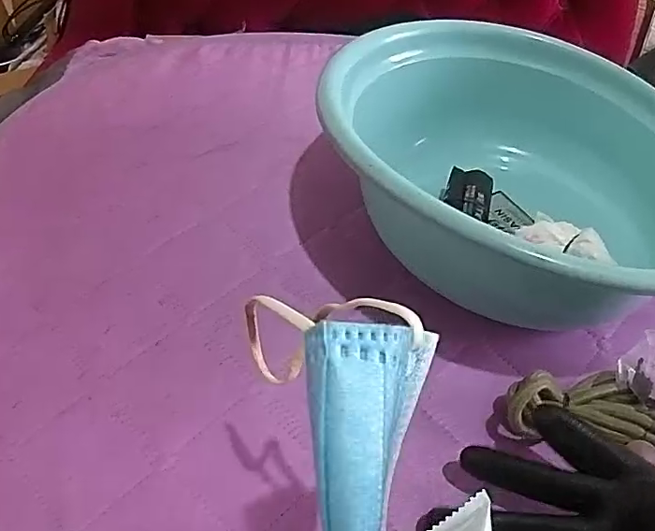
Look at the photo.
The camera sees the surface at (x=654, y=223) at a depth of 37 centimetres.
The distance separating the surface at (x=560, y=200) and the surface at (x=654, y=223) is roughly 7 centimetres.
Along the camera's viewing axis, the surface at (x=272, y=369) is 30 centimetres out.
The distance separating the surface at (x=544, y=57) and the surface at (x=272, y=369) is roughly 32 centimetres.
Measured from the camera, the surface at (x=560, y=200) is 41 centimetres away.
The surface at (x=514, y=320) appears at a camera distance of 31 centimetres.
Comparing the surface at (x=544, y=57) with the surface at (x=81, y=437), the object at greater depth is the surface at (x=544, y=57).
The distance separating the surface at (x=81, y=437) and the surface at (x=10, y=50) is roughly 119 centimetres.
